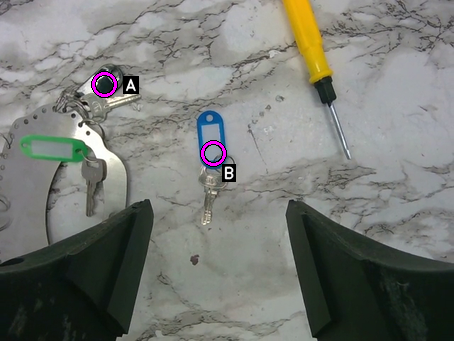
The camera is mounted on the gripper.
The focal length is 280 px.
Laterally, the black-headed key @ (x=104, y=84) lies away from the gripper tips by 10 centimeters to the left.
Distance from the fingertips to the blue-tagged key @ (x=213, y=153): 9 centimeters.
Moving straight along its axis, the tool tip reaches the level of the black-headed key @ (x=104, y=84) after 13 centimeters.
